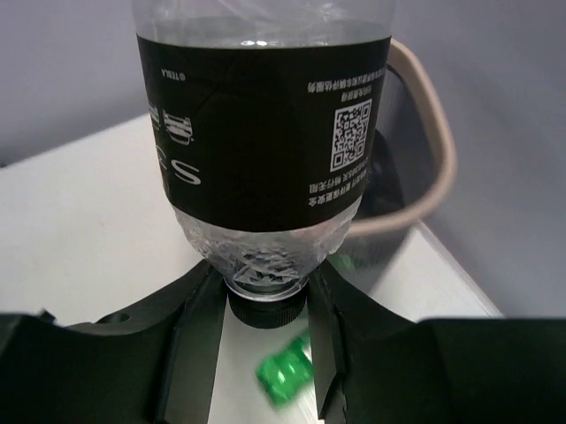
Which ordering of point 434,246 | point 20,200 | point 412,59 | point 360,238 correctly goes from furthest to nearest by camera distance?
point 20,200, point 434,246, point 412,59, point 360,238

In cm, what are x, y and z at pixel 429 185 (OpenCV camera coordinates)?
(12.8, -2.8, 30.3)

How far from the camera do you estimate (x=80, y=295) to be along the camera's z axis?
56.2 cm

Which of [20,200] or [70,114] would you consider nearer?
[20,200]

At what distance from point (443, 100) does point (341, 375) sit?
0.474m

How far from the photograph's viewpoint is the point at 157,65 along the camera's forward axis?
6.6cm

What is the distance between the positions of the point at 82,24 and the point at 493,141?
28.71 inches

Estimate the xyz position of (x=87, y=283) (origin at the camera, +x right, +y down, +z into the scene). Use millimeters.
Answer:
(-326, 110, 574)

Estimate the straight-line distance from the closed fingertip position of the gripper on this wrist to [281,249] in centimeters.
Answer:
6.2

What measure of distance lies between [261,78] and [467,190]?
1.617 ft

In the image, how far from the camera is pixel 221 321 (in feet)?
0.419

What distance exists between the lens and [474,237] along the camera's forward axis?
19.81 inches

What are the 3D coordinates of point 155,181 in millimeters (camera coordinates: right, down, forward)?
(-254, -71, 685)

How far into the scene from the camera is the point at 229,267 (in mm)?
100

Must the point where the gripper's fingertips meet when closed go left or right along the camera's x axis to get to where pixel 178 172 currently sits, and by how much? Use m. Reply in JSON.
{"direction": "left", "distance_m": 0.018}

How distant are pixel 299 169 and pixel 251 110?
16mm

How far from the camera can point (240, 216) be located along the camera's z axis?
78mm

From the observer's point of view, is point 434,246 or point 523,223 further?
point 434,246

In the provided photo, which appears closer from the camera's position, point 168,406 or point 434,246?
point 168,406

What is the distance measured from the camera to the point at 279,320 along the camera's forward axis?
12.1cm

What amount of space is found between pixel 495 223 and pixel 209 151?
48.7 cm

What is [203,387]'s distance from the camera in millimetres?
101

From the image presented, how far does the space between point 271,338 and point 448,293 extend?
11.06 inches

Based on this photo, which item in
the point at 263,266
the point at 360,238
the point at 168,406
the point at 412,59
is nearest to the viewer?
the point at 168,406

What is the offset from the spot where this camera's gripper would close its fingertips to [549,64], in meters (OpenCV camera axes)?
(0.252, -0.158, 0.167)

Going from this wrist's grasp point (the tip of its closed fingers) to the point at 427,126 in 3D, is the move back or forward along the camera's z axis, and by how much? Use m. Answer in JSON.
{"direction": "forward", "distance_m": 0.172}

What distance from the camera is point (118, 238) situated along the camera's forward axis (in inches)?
24.27
